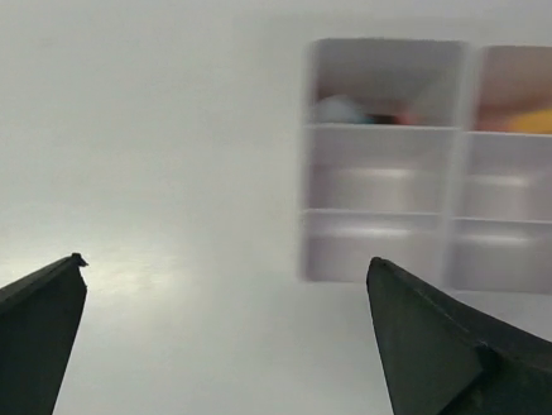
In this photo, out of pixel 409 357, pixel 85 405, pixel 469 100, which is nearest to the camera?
pixel 409 357

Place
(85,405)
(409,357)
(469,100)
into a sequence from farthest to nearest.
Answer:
(85,405), (469,100), (409,357)

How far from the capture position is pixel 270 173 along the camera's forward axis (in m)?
0.416

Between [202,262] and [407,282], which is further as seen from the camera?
[202,262]

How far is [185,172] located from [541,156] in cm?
26.6

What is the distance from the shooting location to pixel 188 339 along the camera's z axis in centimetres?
39.6

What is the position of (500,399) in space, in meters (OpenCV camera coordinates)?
(0.033, 0.028, 0.074)

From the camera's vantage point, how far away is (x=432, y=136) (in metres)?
0.317

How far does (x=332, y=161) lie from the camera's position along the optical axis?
398mm

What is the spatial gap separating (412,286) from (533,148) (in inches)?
10.19

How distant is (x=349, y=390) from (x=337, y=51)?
25.5 cm

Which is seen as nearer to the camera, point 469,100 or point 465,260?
point 469,100

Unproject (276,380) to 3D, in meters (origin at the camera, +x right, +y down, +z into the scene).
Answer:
(0.000, 0.137, 0.393)

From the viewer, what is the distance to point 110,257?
1.323 ft

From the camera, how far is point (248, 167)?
41.6 centimetres

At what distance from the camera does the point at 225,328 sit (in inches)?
15.66

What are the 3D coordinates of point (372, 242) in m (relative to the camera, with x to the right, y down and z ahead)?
(0.077, 0.028, 0.407)

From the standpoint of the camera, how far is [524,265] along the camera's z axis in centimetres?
40.8

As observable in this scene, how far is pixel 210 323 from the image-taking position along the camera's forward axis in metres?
0.398

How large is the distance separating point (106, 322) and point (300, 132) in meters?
0.224

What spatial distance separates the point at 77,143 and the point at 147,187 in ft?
0.240

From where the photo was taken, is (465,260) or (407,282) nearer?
(407,282)

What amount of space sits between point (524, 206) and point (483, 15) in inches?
6.68
